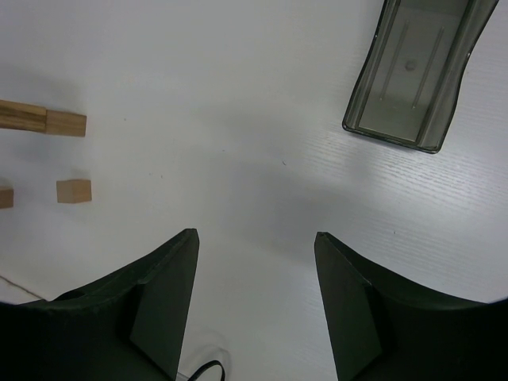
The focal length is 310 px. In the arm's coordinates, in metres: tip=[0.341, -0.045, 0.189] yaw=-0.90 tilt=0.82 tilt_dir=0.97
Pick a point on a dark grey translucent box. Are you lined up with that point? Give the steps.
Dark grey translucent box: pixel (402, 102)
Spot straight below the gripper: (311, 199)
Offset right in the image ≈ 0.090 m
Offset up in the image ≈ 0.100 m
Image right, in the arm's axes = (cos(yaw), sin(yaw)) = (cos(-0.90), sin(-0.90)) = (0.622, -0.783)
Image up, in the arm's axes = (-sin(yaw), cos(yaw)) = (0.783, 0.622)
Move = offset right * image right + offset up * image up = 0.090 * (0.622, -0.783) + 0.100 * (0.783, 0.622) = (0.134, -0.008) m
New position = tip + move = (0.341, -0.045) + (0.134, -0.008) = (0.475, -0.053) m
Length of the move = sqrt(0.134^2 + (-0.008)^2) = 0.134 m
Lined up (within 0.02 m)? 0.134 >= 0.02, so no
